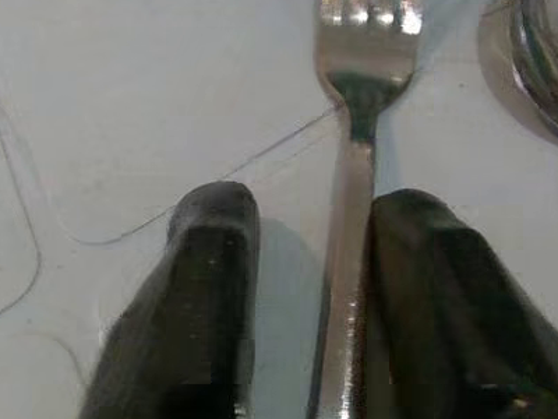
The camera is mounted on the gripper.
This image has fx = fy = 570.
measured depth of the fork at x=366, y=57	13 centimetres
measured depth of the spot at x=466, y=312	7 centimetres
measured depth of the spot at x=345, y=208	11 centimetres
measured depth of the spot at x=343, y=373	9 centimetres
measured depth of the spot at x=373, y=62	13 centimetres
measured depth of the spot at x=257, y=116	12 centimetres
